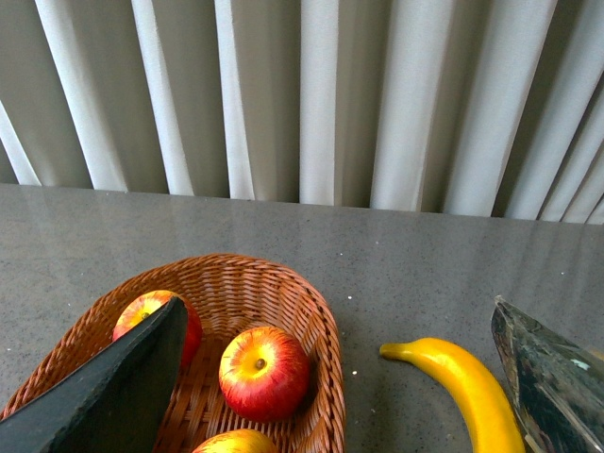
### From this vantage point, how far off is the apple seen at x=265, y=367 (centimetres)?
28.1 centimetres

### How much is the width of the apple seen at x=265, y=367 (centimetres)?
6.8 centimetres

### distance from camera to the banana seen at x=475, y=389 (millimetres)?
313 millimetres

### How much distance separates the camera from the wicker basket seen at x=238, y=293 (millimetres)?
412 millimetres

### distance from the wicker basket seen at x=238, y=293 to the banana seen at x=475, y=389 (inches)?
9.6 inches

